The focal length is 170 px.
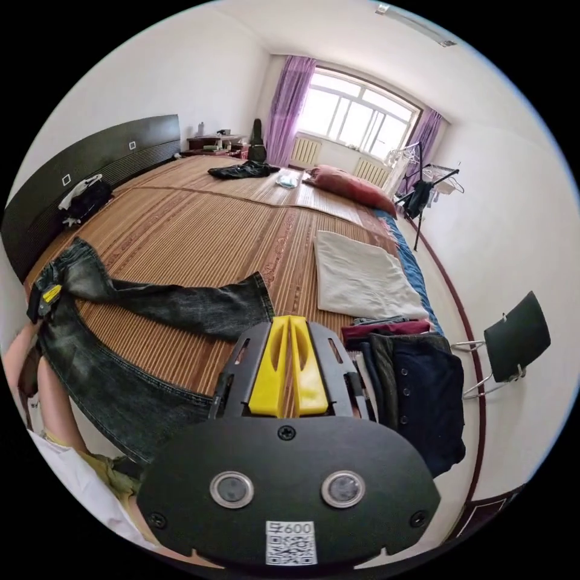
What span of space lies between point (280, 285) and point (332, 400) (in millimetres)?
464

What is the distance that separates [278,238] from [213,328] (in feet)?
1.400

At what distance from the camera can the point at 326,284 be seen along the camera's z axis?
20.53 inches

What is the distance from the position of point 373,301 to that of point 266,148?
167.34 inches

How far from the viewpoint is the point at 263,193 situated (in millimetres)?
918

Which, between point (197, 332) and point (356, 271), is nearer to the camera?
point (197, 332)

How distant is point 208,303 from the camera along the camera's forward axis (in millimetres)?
426

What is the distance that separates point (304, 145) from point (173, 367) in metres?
4.513

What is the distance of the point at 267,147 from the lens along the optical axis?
2.952 meters

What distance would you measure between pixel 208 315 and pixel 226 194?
77.1 centimetres

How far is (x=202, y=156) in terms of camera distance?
1.388 metres

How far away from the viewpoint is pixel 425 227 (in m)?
2.805

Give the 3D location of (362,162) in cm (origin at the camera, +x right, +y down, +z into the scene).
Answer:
(166.6, -309.7, 298.6)

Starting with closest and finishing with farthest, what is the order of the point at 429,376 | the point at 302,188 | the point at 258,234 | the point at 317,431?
the point at 317,431
the point at 429,376
the point at 258,234
the point at 302,188

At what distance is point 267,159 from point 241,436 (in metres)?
4.479

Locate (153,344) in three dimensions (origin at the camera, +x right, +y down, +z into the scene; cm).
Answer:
(-34.3, 12.1, 33.4)

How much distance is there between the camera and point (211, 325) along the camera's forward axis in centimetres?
39.3

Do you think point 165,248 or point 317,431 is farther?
point 165,248

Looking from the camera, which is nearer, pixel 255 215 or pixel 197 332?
pixel 197 332

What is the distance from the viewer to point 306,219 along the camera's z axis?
77.3 cm

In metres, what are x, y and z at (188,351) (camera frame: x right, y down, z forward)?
(-0.242, 0.131, 0.348)

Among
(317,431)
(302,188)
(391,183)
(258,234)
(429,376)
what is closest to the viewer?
(317,431)

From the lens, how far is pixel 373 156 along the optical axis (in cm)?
283.7
